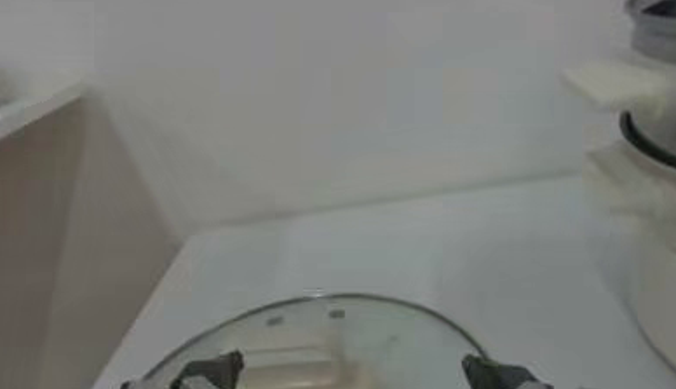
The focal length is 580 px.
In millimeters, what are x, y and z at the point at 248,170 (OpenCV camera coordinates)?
(-107, -28, 684)

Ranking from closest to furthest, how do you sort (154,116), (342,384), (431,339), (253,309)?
(342,384)
(431,339)
(253,309)
(154,116)

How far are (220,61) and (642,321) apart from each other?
0.477 m

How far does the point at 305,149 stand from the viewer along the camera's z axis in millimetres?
668

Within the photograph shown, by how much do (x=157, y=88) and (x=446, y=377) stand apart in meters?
0.454

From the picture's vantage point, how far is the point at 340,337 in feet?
1.453

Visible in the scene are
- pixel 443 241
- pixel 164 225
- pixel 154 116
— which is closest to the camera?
pixel 443 241

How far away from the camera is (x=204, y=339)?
480 mm

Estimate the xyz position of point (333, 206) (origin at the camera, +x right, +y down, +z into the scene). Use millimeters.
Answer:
(-5, 15, 693)

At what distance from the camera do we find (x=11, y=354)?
2.717 ft

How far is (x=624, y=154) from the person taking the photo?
346mm

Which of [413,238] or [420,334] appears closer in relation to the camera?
[420,334]

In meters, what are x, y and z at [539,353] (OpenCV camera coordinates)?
(0.142, 0.112, 0.399)

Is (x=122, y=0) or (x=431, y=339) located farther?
(x=122, y=0)

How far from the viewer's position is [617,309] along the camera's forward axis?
1.398 feet

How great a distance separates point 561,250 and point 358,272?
7.35 inches

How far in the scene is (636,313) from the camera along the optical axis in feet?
1.293

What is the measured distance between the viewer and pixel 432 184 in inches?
26.51

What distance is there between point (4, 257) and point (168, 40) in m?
0.384

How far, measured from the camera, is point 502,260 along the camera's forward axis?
0.518 meters

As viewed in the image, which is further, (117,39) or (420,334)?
(117,39)

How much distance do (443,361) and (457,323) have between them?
5.2 centimetres

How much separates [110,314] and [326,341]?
51.1cm
